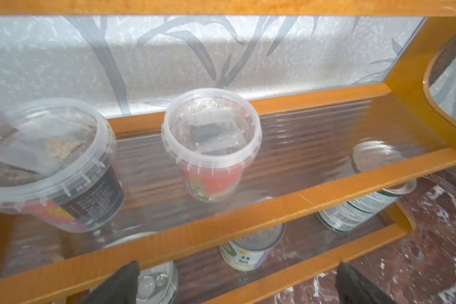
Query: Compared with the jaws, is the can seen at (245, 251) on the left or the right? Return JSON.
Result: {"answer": "right"}
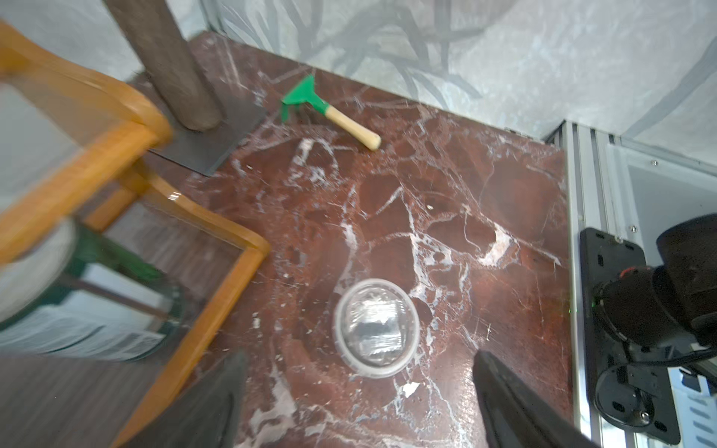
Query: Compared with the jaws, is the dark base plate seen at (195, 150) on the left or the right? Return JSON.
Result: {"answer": "left"}
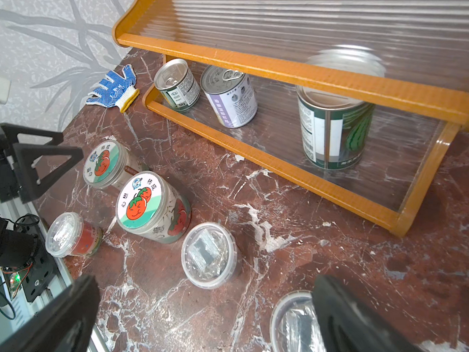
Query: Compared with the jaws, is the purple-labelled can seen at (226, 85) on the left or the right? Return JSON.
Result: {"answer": "right"}
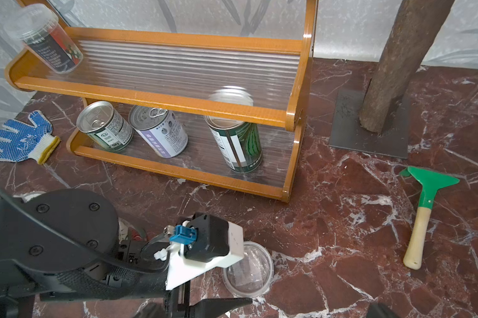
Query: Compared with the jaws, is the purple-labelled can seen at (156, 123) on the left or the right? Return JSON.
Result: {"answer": "left"}
